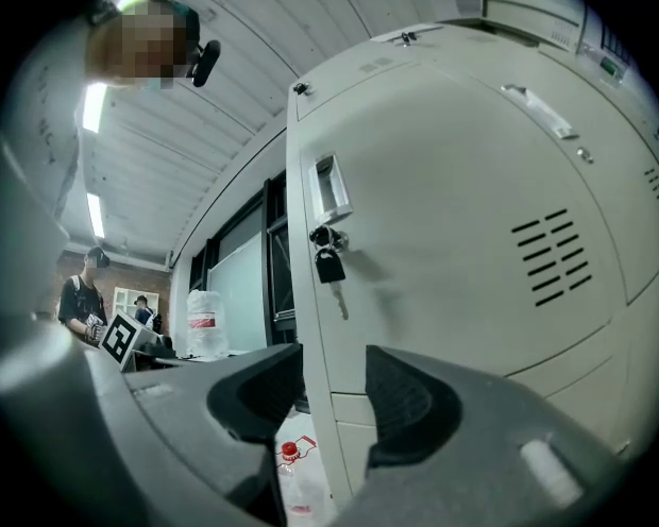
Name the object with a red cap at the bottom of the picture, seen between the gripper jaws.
It is a clear plastic bottle.

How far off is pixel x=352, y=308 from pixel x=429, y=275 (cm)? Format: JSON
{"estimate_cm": 7.0}

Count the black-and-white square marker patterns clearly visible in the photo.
One marker

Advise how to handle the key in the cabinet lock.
Grip the key by its black head and turn it gently, without bending it in the lock.

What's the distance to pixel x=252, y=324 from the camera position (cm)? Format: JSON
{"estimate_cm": 139.3}

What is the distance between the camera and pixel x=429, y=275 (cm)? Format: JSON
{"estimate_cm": 10.8}

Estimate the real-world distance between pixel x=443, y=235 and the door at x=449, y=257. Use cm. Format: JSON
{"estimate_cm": 1.8}

